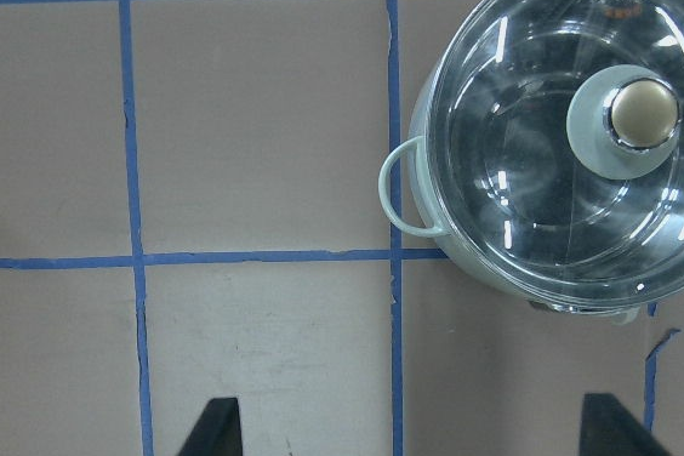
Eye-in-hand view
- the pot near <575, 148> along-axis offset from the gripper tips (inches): 8
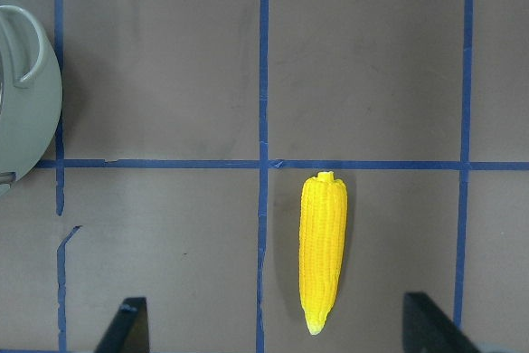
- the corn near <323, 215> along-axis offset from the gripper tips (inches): 12
